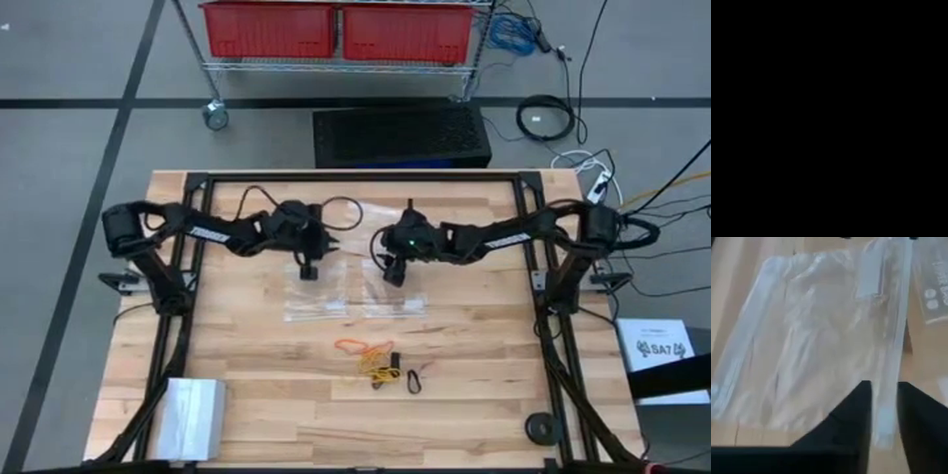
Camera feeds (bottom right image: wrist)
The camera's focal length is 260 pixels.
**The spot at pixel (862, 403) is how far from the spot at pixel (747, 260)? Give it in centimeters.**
27.6

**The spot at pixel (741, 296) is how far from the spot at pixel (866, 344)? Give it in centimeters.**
15.8

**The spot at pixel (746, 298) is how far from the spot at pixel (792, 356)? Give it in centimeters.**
10.3

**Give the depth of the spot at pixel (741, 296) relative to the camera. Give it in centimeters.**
28.0

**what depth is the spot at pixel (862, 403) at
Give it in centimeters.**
8.2

